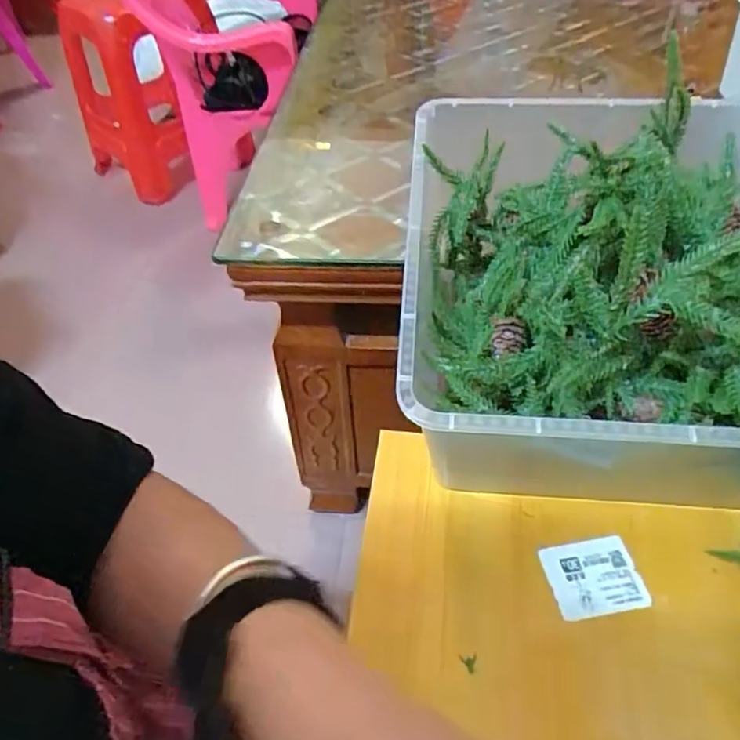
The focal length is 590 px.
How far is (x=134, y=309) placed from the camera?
2.02 meters

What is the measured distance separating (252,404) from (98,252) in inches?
29.66

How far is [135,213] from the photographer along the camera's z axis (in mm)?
1933

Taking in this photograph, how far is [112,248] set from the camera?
201.0 cm

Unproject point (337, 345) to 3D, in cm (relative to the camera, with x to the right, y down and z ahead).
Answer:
(-3.8, -2.9, 69.7)

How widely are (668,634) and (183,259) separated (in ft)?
5.83

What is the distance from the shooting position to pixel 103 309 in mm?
2070

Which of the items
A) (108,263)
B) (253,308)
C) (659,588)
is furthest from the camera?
(108,263)

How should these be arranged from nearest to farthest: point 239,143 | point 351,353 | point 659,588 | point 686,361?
1. point 686,361
2. point 659,588
3. point 351,353
4. point 239,143

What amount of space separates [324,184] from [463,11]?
2.750ft

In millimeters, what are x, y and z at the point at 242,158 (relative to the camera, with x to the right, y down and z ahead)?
(-344, -570, 1597)

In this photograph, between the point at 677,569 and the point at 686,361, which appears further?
the point at 677,569

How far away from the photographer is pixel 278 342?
71.0 centimetres

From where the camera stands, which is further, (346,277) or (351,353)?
(351,353)

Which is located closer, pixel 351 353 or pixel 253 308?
pixel 351 353

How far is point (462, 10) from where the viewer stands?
1288 millimetres

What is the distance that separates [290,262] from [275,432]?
1.48 meters

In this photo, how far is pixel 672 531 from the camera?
40.6cm

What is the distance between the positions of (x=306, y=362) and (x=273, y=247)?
16.1cm

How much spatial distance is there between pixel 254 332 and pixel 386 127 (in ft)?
3.80

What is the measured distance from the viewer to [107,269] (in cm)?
203.1

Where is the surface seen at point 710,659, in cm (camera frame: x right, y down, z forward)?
(20.9, 17.8, 36.4)

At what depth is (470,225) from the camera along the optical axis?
478 millimetres
